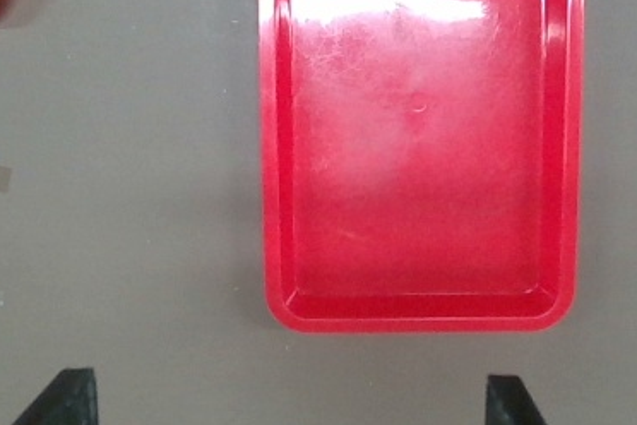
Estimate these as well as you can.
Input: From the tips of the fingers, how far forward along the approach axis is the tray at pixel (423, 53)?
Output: 41.5 cm from the fingertips.
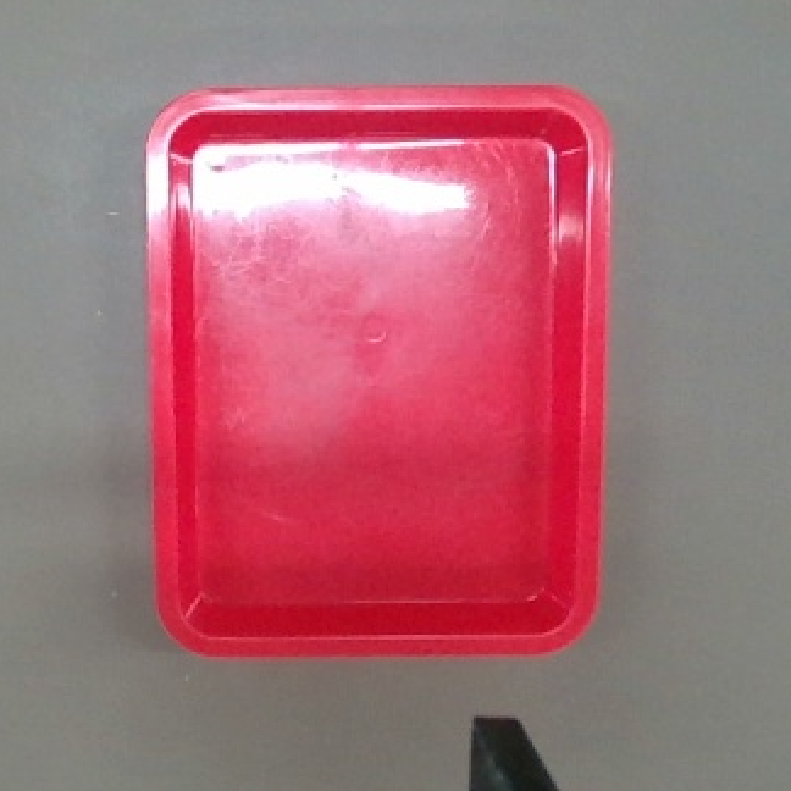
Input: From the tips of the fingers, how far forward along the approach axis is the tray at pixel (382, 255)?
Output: 41.5 cm from the fingertips.
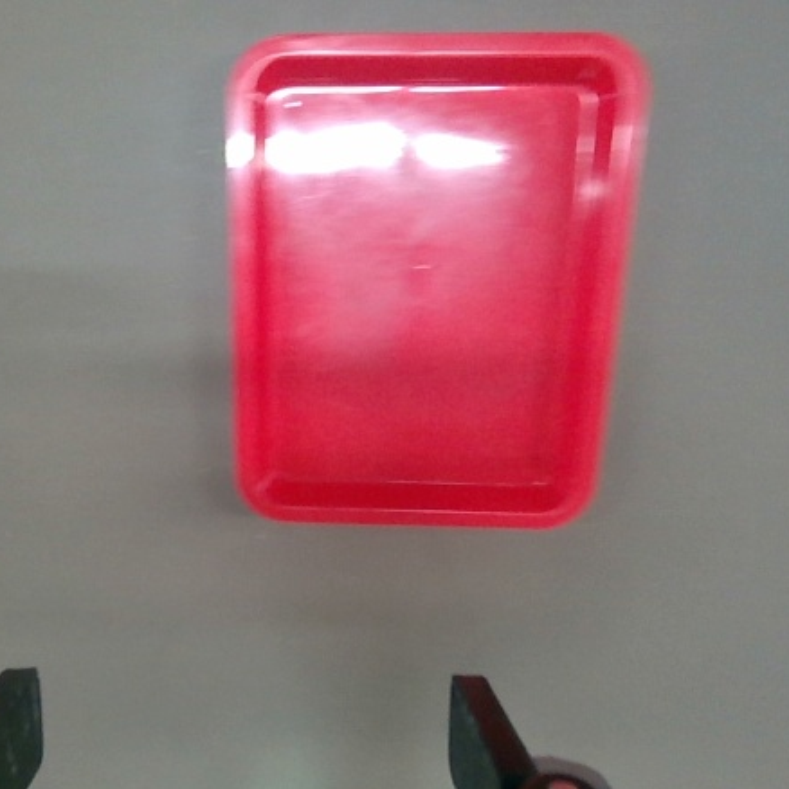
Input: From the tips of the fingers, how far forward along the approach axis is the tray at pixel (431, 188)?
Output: 34.2 cm from the fingertips.
